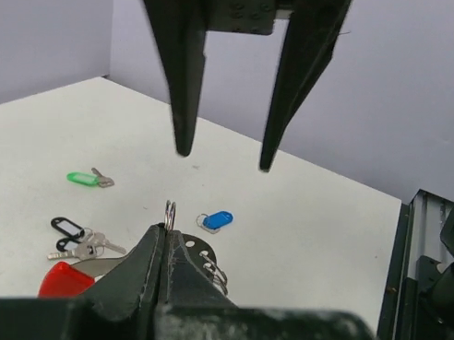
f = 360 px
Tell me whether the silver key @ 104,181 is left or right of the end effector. left
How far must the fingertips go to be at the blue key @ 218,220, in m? 0.351 meters away.
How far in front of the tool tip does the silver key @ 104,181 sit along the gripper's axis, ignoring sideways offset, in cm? 26.8 centimeters in the pointing direction.
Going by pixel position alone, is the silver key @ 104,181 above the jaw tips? Yes.
